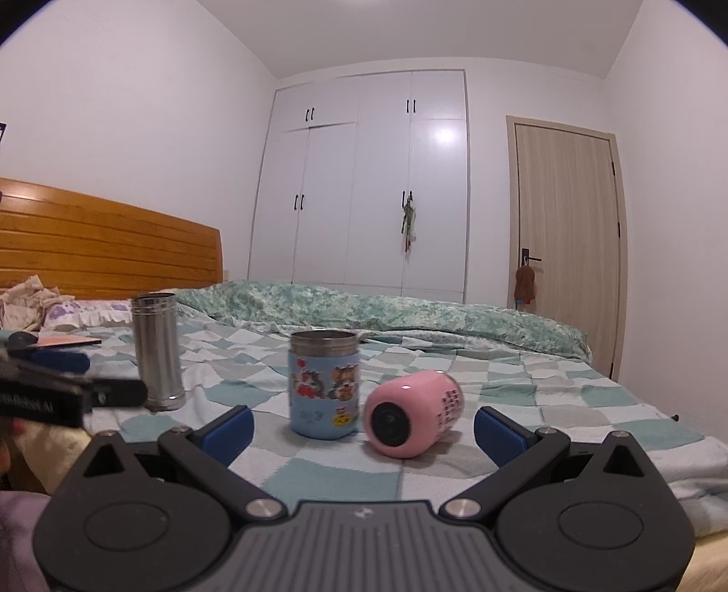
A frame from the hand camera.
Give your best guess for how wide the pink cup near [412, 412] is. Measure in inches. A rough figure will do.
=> 3 in
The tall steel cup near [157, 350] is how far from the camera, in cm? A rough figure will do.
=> 37 cm
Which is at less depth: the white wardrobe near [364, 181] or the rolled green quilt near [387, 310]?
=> the rolled green quilt
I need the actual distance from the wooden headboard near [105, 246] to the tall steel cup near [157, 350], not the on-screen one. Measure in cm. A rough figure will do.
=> 149 cm
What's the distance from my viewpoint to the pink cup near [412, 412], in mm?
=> 315 mm
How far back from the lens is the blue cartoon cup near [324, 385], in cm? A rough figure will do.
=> 36 cm
